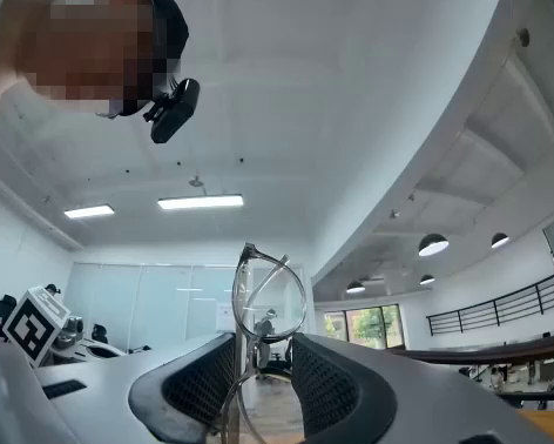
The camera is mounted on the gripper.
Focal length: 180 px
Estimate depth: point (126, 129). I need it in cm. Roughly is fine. 201 centimeters.
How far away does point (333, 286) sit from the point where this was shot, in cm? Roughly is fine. Point (333, 286) sits about 548 centimeters away.
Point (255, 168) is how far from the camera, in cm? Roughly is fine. Close to 290 centimeters.
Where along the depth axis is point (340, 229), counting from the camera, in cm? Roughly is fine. I'd estimate 210 centimeters.
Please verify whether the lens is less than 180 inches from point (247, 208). yes
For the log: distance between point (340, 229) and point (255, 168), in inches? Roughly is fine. The distance is about 67 inches.
